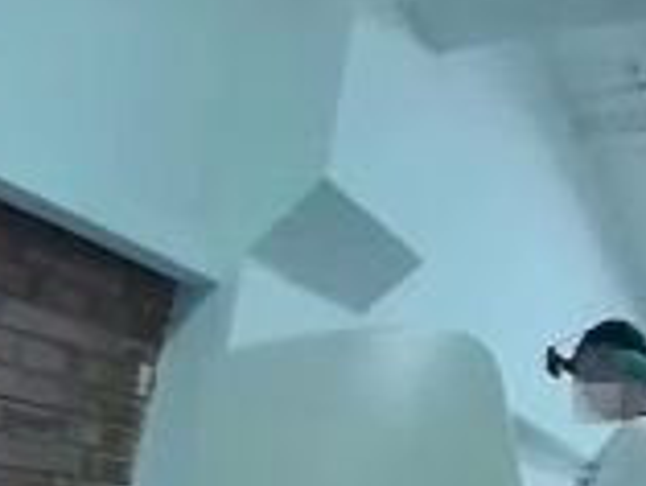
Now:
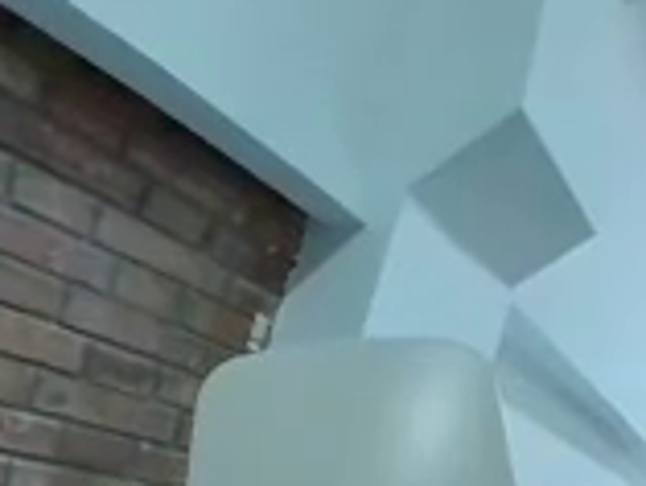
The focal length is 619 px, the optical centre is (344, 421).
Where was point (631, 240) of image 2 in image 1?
[477, 257]
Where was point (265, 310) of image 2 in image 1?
[147, 361]
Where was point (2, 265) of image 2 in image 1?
out of view
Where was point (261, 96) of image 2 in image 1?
[114, 198]
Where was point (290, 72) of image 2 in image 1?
[136, 174]
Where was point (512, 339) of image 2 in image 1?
hidden
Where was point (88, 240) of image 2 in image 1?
out of view
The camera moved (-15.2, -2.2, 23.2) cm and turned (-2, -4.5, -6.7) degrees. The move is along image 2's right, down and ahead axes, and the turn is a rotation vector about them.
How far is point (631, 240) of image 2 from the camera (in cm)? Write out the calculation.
Match in image 1: (477, 257)
Lens distortion: too large to triangulate
Estimated depth ≈ 192.3 cm
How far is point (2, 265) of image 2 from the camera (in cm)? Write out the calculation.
Match in image 1: out of view, so can't triangulate
Estimated depth ≈ 68.3 cm
